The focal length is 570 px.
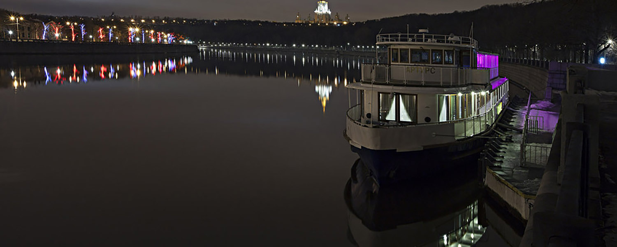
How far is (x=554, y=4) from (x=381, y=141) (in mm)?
54351

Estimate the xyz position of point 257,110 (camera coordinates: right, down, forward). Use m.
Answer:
(-4.38, -1.12, 48.78)

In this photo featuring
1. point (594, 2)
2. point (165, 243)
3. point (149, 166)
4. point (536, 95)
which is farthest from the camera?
point (536, 95)

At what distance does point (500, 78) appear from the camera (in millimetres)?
34500

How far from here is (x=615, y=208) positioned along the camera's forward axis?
10.4m

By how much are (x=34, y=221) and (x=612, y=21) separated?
165ft

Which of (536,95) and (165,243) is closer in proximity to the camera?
(165,243)

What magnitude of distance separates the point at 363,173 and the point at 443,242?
6.62 meters

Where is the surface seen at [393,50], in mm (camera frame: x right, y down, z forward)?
(3540, -3043, 23562)

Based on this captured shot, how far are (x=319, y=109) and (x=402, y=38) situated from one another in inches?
1024

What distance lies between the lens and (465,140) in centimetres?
2212

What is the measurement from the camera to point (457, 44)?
22.9 m

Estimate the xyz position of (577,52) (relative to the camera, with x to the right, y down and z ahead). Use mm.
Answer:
(37861, -9979, 79500)

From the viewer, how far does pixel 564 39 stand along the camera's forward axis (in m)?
60.2

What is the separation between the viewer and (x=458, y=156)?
2198cm

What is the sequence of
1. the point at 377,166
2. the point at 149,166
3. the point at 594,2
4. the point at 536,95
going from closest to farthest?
the point at 377,166, the point at 149,166, the point at 594,2, the point at 536,95

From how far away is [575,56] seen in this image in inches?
2798

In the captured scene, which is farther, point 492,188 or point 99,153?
point 99,153

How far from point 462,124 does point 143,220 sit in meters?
12.4

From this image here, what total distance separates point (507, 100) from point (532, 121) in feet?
37.9

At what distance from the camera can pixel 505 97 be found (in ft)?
120

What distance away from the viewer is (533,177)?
17.5 meters

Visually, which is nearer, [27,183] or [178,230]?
[178,230]
